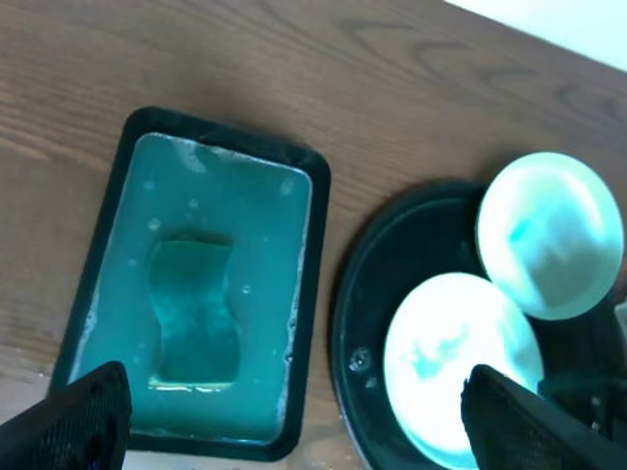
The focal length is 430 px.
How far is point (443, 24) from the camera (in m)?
0.569
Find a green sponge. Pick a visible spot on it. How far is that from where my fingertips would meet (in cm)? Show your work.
Where the fingertips would meet: pixel (293, 387), depth ≈ 9.5 cm
Green sponge: pixel (197, 360), depth ≈ 33.9 cm
Forward = object depth - fingertip depth = 33.9 - 9.5 = 24.4 cm
Right of the fingertips ≈ -7.9 cm
Down from the fingertips ≈ 6.5 cm
Distance = √(forward² + right² + down²) = √(24.4² + (-7.9)² + 6.5²) = 26.5 cm
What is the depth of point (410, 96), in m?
0.520
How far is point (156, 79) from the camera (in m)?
0.426
